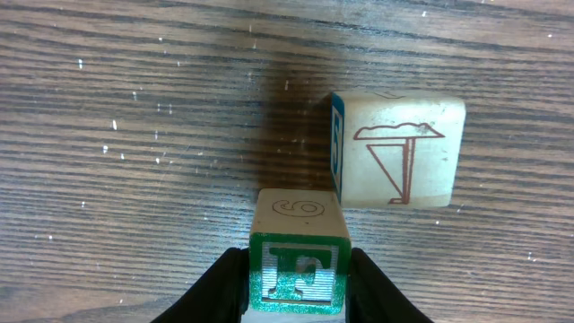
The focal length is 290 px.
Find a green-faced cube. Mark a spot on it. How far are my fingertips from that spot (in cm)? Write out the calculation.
Where the fingertips would meet: at (284, 265), depth ≈ 9.5 cm
Green-faced cube: at (300, 241), depth ≈ 8.4 cm
Forward = object depth - fingertip depth = 8.4 - 9.5 = -1.1 cm
Right of the fingertips ≈ 0.4 cm
Down from the fingertips ≈ -1.1 cm
Distance = √(forward² + right² + down²) = √((-1.1)² + 0.4² + (-1.1)²) = 1.6 cm
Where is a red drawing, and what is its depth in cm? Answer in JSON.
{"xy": [409, 131], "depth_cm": 7.4}
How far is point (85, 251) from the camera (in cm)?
12.6
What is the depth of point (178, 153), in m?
0.110
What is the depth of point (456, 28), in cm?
9.3
